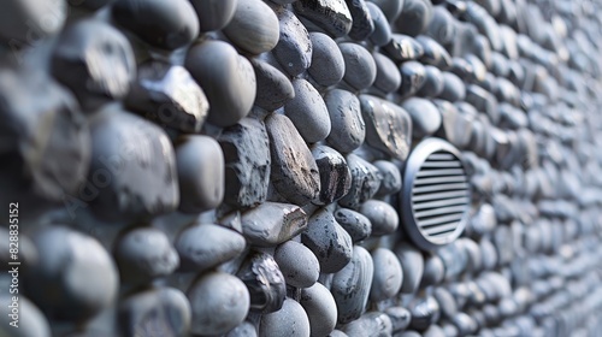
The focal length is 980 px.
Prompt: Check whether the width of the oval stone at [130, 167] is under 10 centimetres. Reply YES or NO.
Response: YES

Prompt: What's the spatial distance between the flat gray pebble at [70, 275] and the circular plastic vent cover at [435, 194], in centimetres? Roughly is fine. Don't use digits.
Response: fifty-four centimetres

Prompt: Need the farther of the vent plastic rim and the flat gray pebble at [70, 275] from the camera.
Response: the vent plastic rim

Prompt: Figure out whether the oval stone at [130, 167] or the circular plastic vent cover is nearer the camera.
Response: the oval stone

